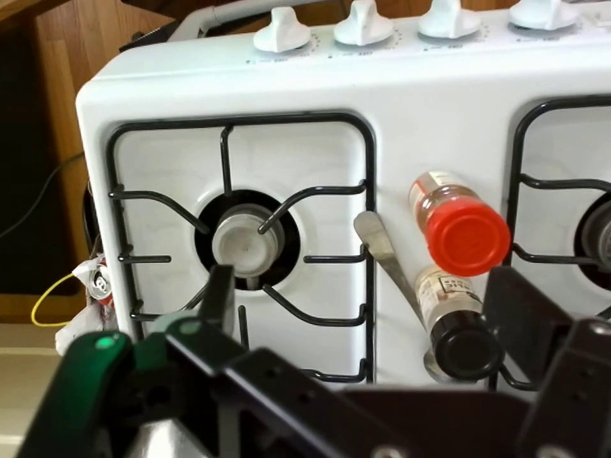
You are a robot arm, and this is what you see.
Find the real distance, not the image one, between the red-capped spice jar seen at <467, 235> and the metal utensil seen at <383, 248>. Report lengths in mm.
122
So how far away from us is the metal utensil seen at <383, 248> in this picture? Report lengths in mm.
393
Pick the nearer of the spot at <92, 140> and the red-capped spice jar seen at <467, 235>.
red-capped spice jar seen at <467, 235>
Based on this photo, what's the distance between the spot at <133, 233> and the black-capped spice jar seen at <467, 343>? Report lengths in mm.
298
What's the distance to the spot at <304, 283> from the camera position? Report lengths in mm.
439
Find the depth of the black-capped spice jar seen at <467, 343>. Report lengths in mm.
309
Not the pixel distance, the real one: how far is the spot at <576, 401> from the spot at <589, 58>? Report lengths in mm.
333
